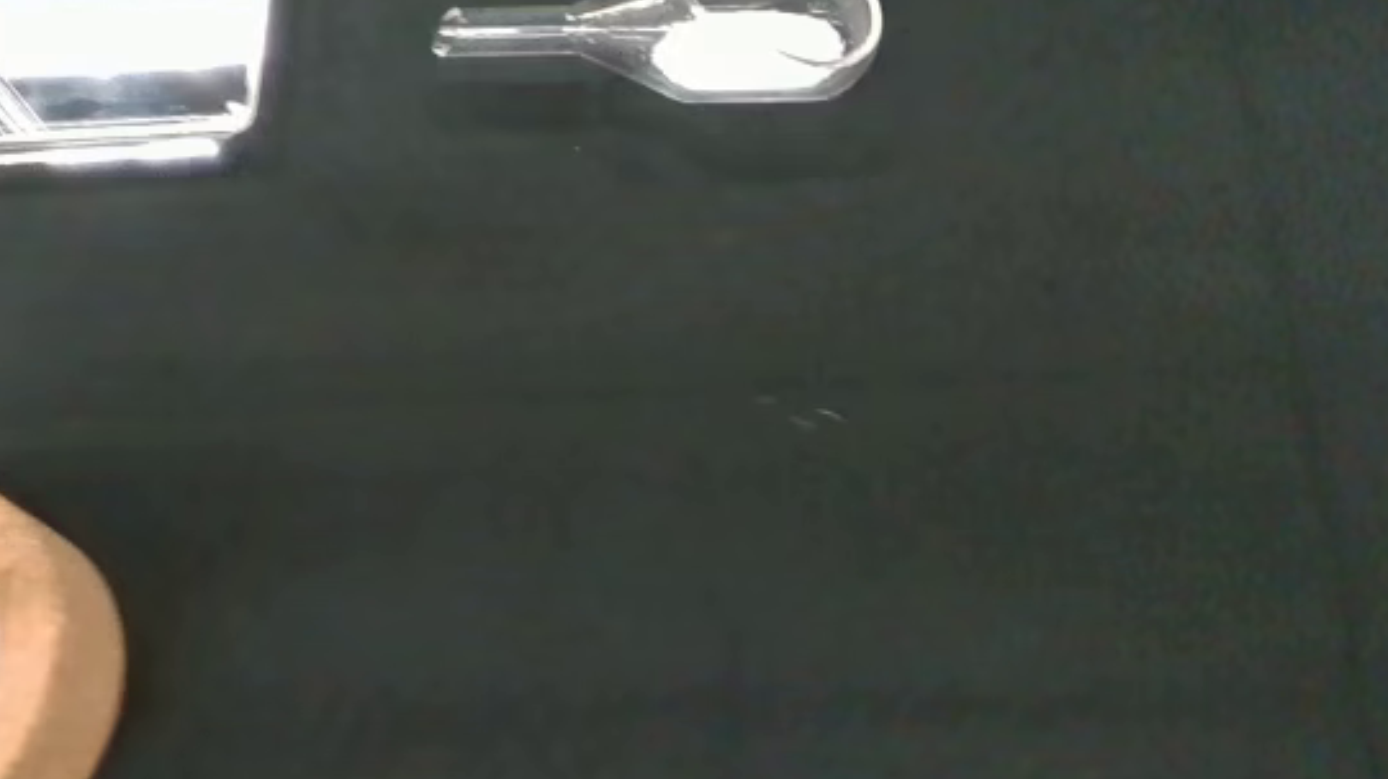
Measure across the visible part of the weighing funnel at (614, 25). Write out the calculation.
Physical span ≈ 10.8 cm
Edge pixels: (440, 25), (882, 25)
Span in pixels = 882 - 440 = 442 px
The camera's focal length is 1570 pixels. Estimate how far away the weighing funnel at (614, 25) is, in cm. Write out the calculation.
Depth = focal length * physical span / span in pixels = 1570 * 10.8 / 442 = 38.4 cm
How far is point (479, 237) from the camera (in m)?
0.365
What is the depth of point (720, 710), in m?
0.312
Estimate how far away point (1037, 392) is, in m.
0.334
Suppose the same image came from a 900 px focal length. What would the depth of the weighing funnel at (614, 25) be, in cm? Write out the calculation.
Depth = focal length * physical span / span in pixels = 900 * 10.8 / 442 = 22.0 cm
